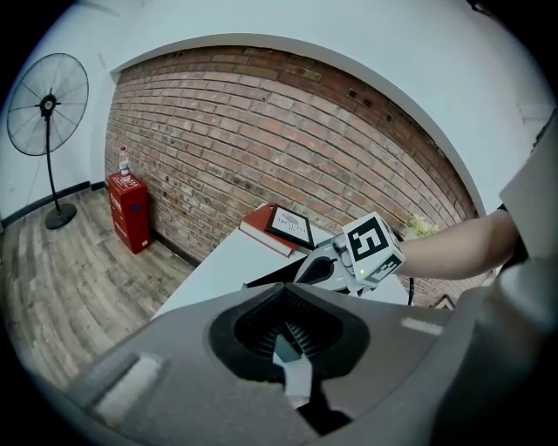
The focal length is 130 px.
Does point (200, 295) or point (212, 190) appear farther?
point (212, 190)

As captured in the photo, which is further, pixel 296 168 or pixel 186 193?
pixel 186 193

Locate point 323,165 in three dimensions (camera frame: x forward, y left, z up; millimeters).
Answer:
(541, -187, 246)

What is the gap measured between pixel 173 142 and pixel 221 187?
17.88 inches

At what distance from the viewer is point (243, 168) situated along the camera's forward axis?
60.2cm

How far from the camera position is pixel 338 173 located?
0.543 metres

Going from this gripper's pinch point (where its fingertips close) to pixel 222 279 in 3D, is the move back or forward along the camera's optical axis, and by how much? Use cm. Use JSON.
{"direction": "forward", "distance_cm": 11.7}

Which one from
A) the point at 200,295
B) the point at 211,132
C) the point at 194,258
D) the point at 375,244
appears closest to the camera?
the point at 375,244

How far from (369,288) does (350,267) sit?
0.199 ft

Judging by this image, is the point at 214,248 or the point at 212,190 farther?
the point at 214,248

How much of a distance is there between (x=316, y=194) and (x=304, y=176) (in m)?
0.100

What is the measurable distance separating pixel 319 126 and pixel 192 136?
0.661 meters

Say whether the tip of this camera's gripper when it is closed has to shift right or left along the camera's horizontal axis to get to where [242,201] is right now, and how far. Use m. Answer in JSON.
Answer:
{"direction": "left", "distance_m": 0.205}

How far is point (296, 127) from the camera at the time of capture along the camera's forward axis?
0.497 meters

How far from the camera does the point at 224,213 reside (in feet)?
2.352

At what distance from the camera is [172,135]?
581 millimetres

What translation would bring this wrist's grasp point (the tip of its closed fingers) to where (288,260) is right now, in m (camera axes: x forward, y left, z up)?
(0.244, -0.013, -0.058)

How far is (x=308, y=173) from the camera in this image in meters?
0.566

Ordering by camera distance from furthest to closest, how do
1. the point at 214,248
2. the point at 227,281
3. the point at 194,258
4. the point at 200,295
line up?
the point at 194,258 → the point at 214,248 → the point at 227,281 → the point at 200,295

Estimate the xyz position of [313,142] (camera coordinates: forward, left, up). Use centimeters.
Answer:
(51.1, -14.2, 33.9)

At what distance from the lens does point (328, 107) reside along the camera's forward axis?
441 mm

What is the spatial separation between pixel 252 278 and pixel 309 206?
0.456m

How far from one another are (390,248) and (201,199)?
846 mm

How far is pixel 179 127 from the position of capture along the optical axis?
55.9cm

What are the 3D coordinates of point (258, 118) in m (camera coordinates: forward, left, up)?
(0.502, 0.099, 0.465)

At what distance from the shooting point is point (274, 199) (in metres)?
0.638

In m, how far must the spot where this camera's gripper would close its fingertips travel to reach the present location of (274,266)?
0.215
